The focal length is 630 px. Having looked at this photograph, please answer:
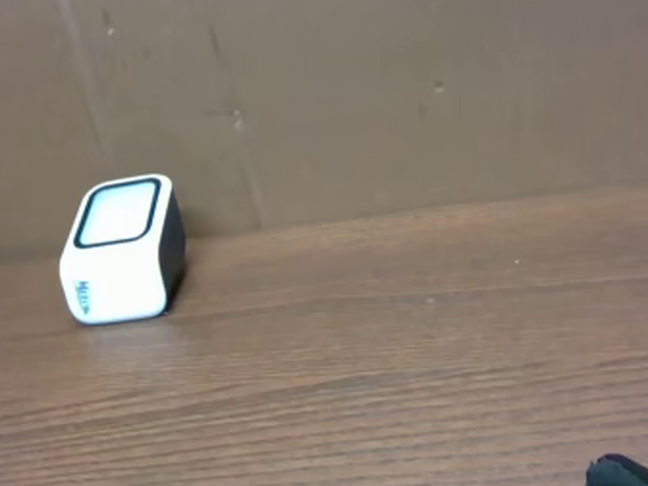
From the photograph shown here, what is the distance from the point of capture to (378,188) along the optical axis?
25.18 inches

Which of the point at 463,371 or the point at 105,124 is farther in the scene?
the point at 105,124

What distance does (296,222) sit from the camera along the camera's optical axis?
2.188 ft

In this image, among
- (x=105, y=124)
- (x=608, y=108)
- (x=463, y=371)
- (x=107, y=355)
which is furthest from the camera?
(x=105, y=124)

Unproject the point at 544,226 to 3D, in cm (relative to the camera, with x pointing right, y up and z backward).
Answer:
(19.3, 1.4, -56.2)

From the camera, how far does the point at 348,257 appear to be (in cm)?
57.3

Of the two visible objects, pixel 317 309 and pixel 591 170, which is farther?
pixel 591 170

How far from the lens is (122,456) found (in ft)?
1.243

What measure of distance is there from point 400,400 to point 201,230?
1.197 feet

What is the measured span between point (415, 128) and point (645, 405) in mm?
338

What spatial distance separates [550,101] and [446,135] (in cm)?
9.7

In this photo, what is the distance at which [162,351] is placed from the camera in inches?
18.91

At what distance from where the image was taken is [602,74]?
0.570 meters

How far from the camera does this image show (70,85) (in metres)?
0.624

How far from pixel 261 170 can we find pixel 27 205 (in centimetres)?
27.9

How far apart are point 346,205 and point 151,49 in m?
0.247

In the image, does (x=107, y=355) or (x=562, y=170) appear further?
(x=562, y=170)

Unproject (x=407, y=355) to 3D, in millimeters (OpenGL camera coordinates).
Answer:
(56, -76, -425)

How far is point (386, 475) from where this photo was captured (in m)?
0.333

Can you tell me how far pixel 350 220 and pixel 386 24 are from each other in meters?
0.192

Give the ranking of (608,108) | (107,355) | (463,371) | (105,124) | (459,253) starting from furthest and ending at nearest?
(105,124) → (608,108) → (459,253) → (107,355) → (463,371)

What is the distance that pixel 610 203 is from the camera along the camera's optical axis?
580 mm

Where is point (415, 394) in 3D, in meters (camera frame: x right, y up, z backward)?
(0.056, -0.094, -0.389)
